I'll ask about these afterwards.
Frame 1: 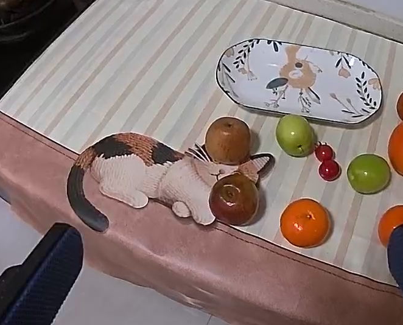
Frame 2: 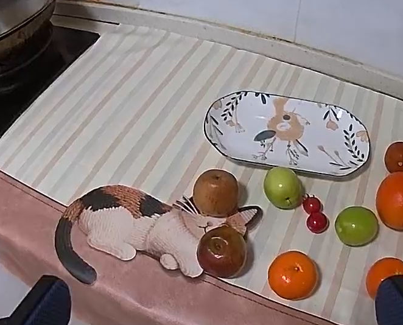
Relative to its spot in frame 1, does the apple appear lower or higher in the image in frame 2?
Lower

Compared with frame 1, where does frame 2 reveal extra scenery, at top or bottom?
Top

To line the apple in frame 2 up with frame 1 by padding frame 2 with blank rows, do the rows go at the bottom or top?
Bottom

